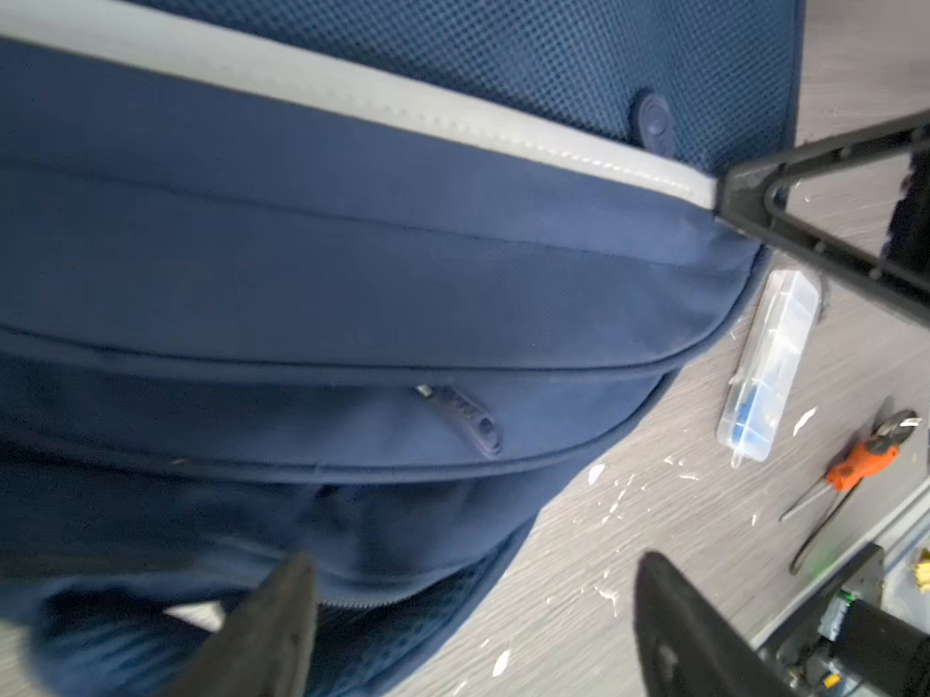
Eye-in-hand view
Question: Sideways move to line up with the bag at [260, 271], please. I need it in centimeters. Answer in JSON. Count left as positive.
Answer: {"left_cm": 4.3}

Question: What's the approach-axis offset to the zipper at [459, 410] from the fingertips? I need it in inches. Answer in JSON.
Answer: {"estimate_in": 1.6}

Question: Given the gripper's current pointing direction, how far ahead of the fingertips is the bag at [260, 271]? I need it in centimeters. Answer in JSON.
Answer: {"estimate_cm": 3.2}

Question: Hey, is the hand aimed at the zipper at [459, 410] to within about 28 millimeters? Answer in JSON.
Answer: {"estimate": true}

